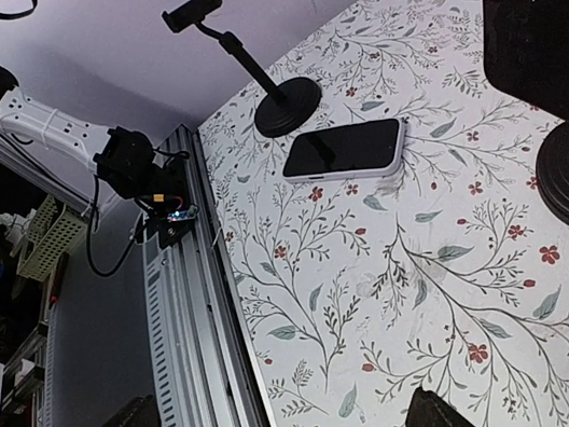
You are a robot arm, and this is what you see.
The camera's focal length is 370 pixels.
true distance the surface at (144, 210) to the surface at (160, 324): 21.1 cm
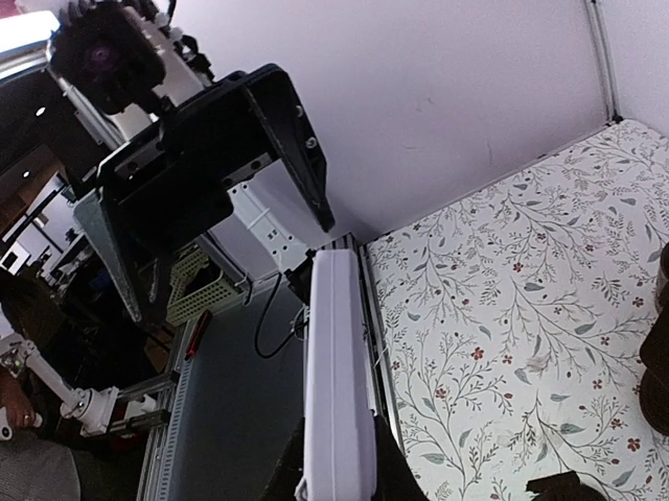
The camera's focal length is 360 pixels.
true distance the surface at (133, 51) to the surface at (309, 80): 56.1 cm
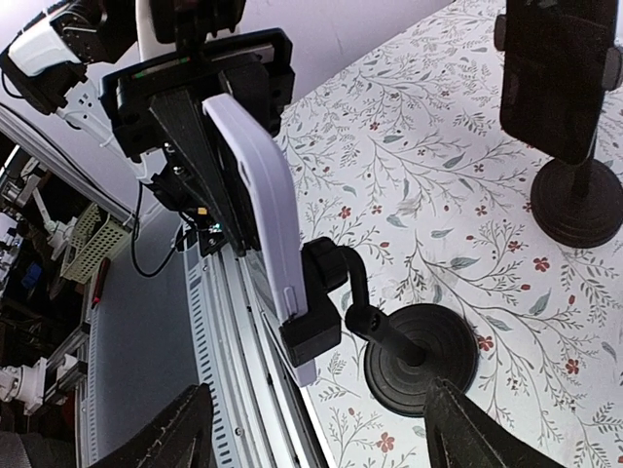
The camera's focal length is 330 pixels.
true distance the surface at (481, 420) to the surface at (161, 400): 51.0 cm
